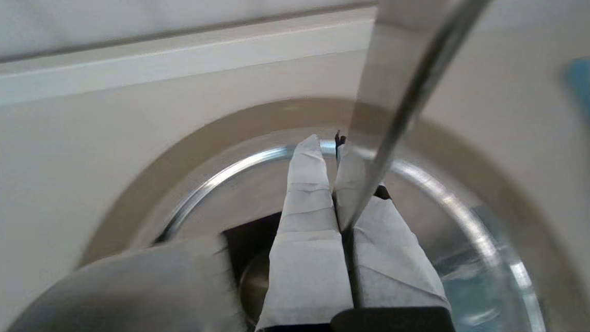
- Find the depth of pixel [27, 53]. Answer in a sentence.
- As far as I can tell, pixel [27, 53] is 27.2 centimeters from the camera.
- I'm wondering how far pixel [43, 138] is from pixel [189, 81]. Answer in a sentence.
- The Euclidean distance from pixel [189, 81] to pixel [43, 138] measures 12.0 centimeters.
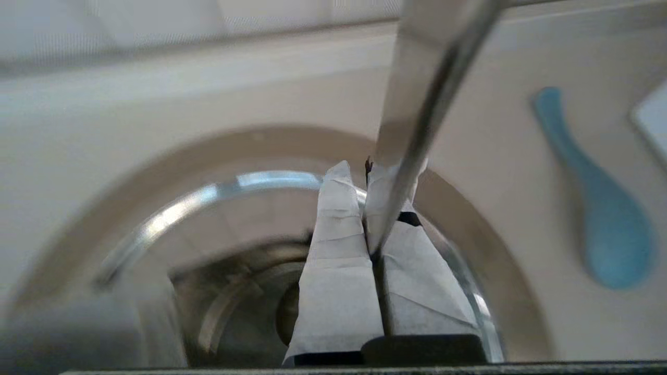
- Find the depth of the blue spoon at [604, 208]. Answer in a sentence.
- As far as I can tell, the blue spoon at [604, 208] is 22.7 centimeters from the camera.
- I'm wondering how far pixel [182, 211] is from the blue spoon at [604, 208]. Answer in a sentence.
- The Euclidean distance from the blue spoon at [604, 208] to pixel [182, 211] measures 28.6 centimeters.
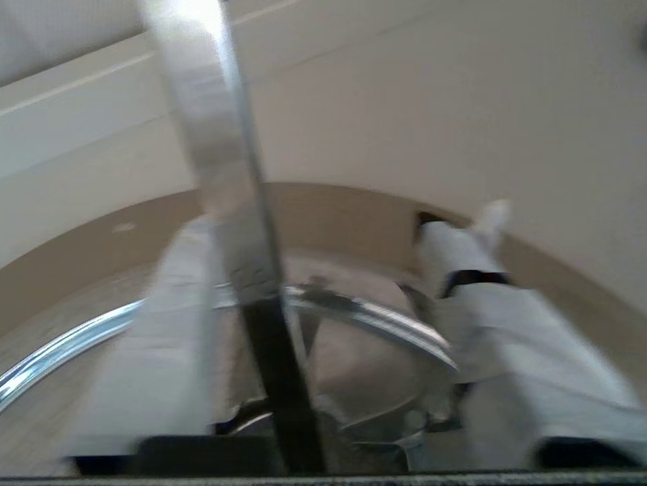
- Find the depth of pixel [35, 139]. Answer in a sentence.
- As far as I can tell, pixel [35, 139] is 17.8 centimeters from the camera.
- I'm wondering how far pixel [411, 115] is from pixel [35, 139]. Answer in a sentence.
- The Euclidean distance from pixel [35, 139] to pixel [411, 115] measures 16.0 centimeters.
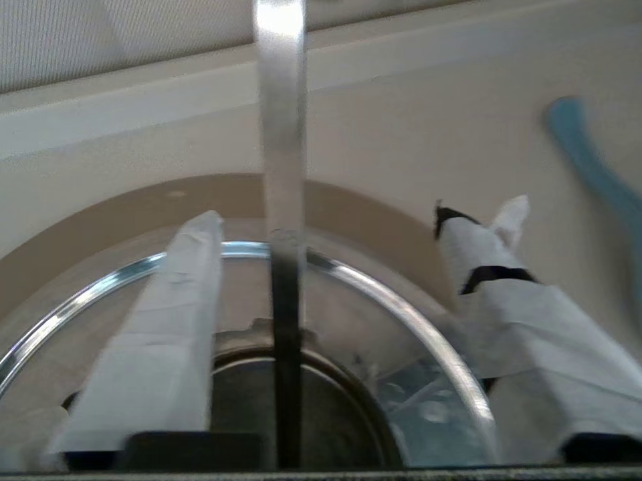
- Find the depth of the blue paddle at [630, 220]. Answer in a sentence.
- As far as I can tell, the blue paddle at [630, 220] is 23.0 centimeters from the camera.
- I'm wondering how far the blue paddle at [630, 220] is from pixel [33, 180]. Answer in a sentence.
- The Euclidean distance from pixel [33, 180] to the blue paddle at [630, 220] measures 32.1 centimeters.
